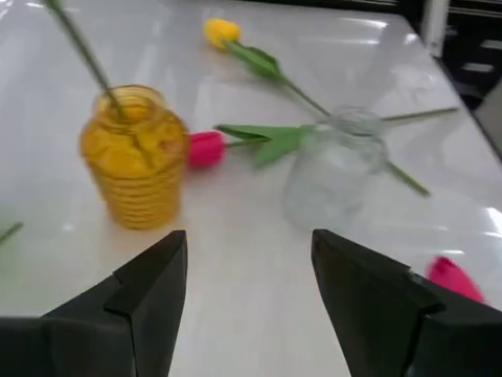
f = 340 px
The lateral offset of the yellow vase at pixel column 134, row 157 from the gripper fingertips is 6.3 cm left.
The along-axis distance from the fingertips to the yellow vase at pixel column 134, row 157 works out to 11.2 cm.
